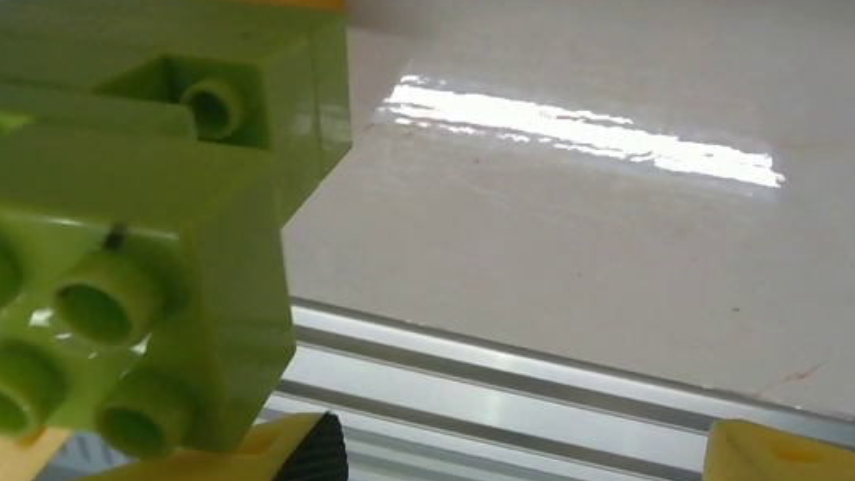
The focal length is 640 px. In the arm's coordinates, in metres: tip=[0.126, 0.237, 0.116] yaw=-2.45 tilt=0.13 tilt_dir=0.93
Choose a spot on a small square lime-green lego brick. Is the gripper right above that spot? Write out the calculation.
Small square lime-green lego brick: at (147, 330)
Spot straight below the gripper: (570, 158)
Error right in the picture ≈ -0.036 m
Error up in the picture ≈ 0.033 m (measured parallel to the ground, though from here the point appears below the landing spot)
Picture right, in the arm's axes = (cos(yaw), sin(yaw)) = (cos(-2.45), sin(-2.45)) = (-0.770, -0.638)
Picture up, in the arm's axes = (-sin(yaw), cos(yaw)) = (0.638, -0.770)
Move = error right × picture right + error up × picture up = -0.036 × (-0.770, -0.638) + 0.033 × (0.638, -0.770) = (0.049, -0.002) m
Target = tip + move = (0.126, 0.237) + (0.049, -0.002) = (0.175, 0.235) m
Length of the move = √(0.049² + (-0.002)²) = 0.049 m
Lined up (within 0.02 m)? 0.049 ≥ 0.02, so no
